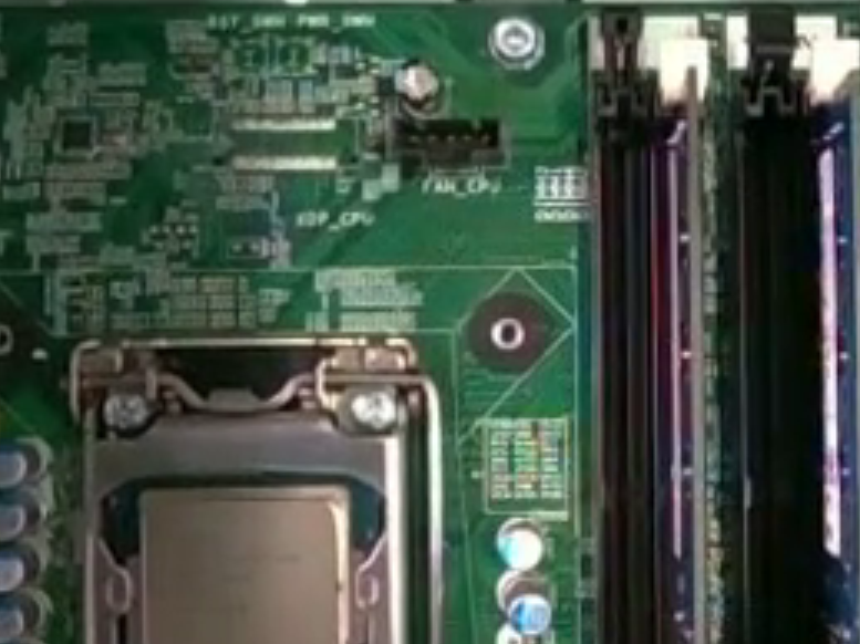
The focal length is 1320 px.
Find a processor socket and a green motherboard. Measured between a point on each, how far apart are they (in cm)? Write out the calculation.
Processor socket: at (244, 605), depth ≈ 18.7 cm
Green motherboard: at (64, 161), depth ≈ 19.4 cm
Gap across the image ≈ 7.0 cm
Depth gap = 19.4 - 18.7 = 0.7 cm
Total distance = √(gap across the image² + depth gap²) = √(7.0² + 0.7²) = 7.0 cm
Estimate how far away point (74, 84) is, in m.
0.195
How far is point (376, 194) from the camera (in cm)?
19.5
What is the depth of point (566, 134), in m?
0.196
